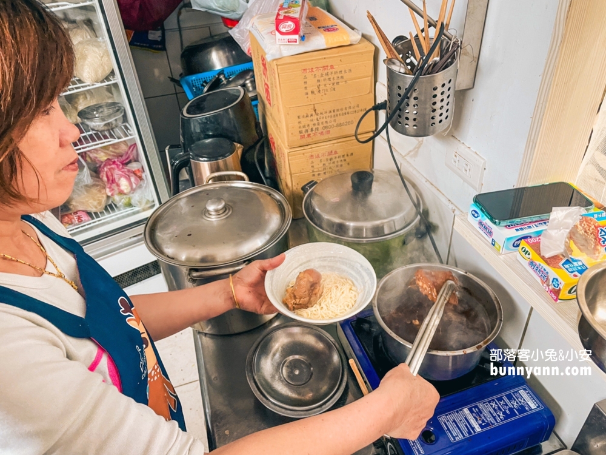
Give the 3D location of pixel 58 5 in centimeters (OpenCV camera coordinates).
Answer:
(-102, -93, 174)

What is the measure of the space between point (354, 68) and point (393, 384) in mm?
951

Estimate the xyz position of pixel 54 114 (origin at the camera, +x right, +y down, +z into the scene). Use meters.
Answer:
(-0.35, -0.16, 0.59)

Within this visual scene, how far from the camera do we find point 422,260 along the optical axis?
3.90ft

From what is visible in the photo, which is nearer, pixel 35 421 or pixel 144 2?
pixel 35 421

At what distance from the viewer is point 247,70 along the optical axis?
6.31ft

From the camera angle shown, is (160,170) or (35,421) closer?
(35,421)

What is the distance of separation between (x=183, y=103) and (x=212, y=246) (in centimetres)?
188

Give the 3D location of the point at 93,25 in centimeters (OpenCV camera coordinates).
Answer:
(-98, -94, 194)

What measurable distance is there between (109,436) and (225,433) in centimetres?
44

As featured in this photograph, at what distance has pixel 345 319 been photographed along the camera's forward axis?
89 centimetres

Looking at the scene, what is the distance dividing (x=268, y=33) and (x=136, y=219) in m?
1.43

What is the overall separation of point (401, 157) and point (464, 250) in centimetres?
38

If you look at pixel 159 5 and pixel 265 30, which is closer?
pixel 265 30

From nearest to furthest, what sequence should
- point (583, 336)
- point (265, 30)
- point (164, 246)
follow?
point (583, 336) → point (164, 246) → point (265, 30)

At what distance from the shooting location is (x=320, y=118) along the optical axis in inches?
52.8

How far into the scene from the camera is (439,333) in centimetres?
85

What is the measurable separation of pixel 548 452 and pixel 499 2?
2.87ft

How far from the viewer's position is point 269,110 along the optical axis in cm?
151

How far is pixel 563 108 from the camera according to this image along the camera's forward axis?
2.41ft

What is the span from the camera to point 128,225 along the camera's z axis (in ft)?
7.51

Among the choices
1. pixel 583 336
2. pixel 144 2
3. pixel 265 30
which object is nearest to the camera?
pixel 583 336

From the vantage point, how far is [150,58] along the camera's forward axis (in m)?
2.48
